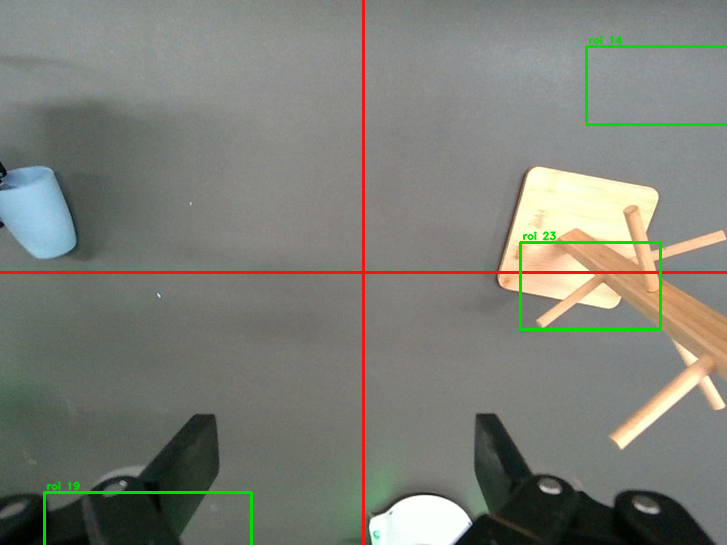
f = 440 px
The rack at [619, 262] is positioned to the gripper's right.
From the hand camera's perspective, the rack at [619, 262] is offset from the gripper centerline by 4 centimetres up.
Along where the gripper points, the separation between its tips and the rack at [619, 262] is 25 centimetres.
